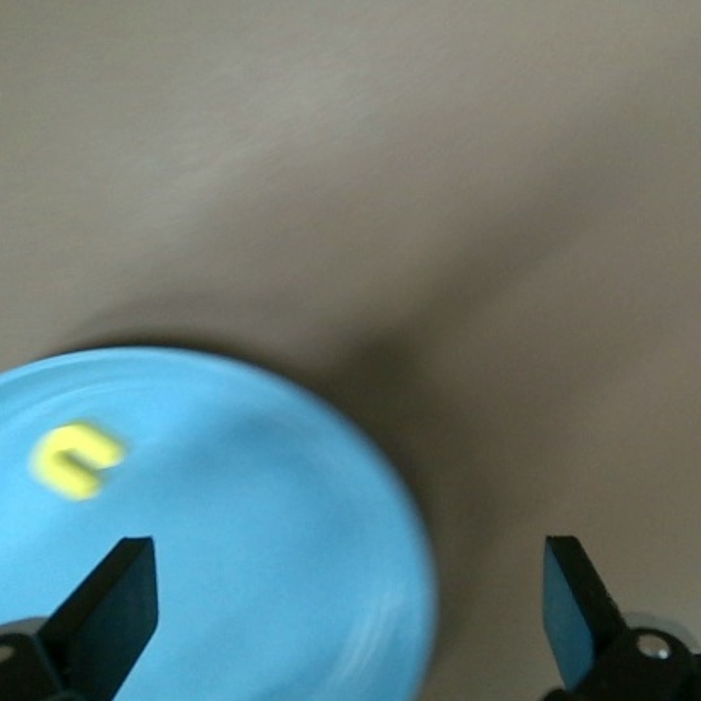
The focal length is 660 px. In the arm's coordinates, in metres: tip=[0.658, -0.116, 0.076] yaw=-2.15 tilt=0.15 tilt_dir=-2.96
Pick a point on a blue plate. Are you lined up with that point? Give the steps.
Blue plate: pixel (272, 567)
Spot straight below the gripper: (345, 450)
Error right in the image ≈ -0.028 m
Error up in the image ≈ -0.052 m
Image right, in the arm's axes = (cos(yaw), sin(yaw)) = (cos(-2.15), sin(-2.15)) = (-0.547, -0.837)
Image up, in the arm's axes = (-sin(yaw), cos(yaw)) = (0.837, -0.547)
Move = error right × image right + error up × image up = -0.028 × (-0.547, -0.837) + (-0.052) × (0.837, -0.547) = (-0.028, 0.052) m
Goal = tip + move = (0.658, -0.116) + (-0.028, 0.052) = (0.630, -0.064) m
Distance to move = √((-0.028)² + 0.052²) = 0.059 m
Lined up (within 0.02 m)? 0.059 ≥ 0.02, so no
